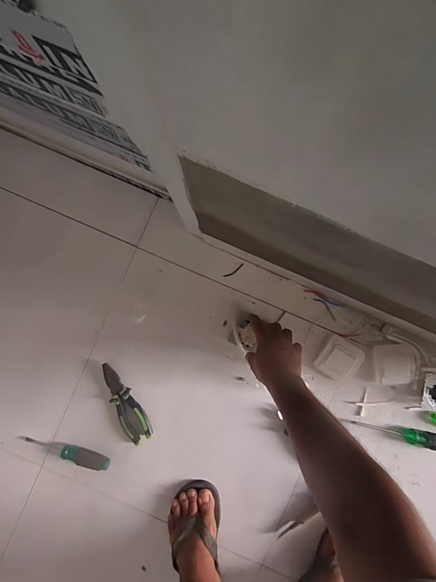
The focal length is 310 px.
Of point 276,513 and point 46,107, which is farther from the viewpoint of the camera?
point 276,513

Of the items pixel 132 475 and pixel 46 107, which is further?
pixel 132 475

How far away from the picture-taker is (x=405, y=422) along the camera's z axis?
659 millimetres

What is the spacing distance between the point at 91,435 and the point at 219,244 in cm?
48.1

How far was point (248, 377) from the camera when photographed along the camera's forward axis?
0.65 m

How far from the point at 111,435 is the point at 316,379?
0.44 metres

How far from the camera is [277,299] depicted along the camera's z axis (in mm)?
680

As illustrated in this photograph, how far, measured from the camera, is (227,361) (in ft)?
2.18

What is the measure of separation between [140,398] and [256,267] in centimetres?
37.1

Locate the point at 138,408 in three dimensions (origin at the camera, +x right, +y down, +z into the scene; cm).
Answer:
(-16.3, 24.3, 64.6)

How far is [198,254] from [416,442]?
59.0cm

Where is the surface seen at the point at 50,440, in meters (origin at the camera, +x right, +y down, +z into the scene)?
(-0.353, 0.315, 0.662)

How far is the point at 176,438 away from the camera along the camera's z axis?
2.154 ft

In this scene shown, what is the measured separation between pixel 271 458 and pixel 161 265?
465 mm

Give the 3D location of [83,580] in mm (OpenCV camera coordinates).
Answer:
(-296, 640, 693)

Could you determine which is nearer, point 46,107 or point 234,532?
point 46,107

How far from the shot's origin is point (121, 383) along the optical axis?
0.65 meters

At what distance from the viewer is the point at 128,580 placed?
68.8cm

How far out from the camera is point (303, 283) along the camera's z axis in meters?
0.66

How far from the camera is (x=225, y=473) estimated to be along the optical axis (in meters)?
0.66

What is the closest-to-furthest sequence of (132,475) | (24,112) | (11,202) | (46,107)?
(46,107)
(24,112)
(132,475)
(11,202)

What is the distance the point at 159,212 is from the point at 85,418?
45.8 centimetres

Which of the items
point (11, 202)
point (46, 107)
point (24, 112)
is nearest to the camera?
point (46, 107)
